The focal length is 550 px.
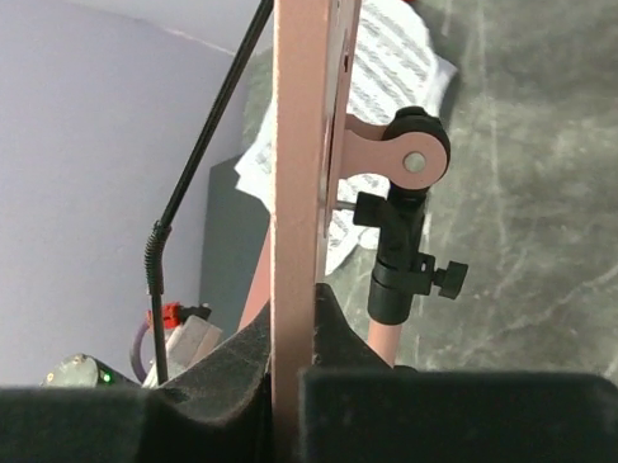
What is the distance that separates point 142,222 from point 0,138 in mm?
238

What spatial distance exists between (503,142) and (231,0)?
49.3 centimetres

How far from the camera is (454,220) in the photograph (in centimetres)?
49.3

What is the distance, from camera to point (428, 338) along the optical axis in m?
0.51

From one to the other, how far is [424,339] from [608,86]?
26.4cm

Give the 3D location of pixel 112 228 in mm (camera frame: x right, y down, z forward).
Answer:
(-315, -4, 892)

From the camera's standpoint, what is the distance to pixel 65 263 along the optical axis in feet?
2.82

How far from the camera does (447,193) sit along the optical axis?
0.51 meters

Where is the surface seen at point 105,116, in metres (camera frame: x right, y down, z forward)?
(-0.323, -0.184, 0.883)

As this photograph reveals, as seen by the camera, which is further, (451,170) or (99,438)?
(451,170)

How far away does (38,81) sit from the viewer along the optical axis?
0.83m

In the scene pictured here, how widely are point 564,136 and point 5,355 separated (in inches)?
31.57

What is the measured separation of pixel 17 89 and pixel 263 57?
0.38m

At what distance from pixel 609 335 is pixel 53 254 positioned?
0.77 meters

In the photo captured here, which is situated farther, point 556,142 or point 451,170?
point 451,170

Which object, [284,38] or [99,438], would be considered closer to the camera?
[99,438]

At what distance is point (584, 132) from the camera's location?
0.39m

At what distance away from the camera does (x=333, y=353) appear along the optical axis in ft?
0.30

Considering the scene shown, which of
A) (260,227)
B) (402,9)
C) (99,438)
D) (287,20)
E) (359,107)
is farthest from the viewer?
(260,227)

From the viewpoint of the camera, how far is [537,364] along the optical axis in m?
0.40

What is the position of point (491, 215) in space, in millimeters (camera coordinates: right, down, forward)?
(153, -14, 456)

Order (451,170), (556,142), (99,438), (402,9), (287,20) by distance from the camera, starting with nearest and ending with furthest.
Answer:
(99,438), (287,20), (556,142), (451,170), (402,9)

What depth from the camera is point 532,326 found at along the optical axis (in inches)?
16.12
